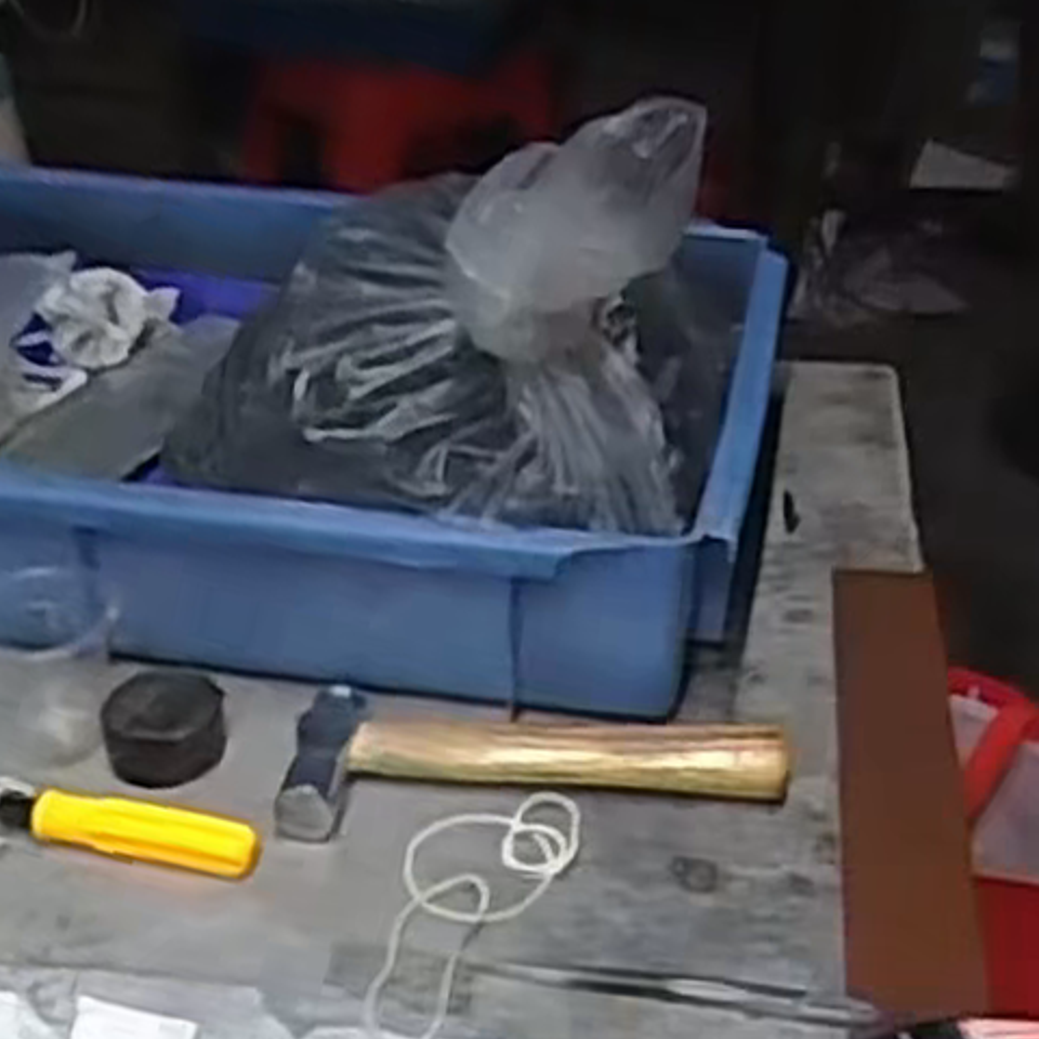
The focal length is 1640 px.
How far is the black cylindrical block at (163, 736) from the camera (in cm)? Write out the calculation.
Opposite edges: (100, 726), (227, 726)
True size ≈ 4.2 cm
Size in pixels = 227 - 100 = 127 px
Depth = focal length · true size / size in pixels = 1640 · 4.2 / 127 = 54.2 cm
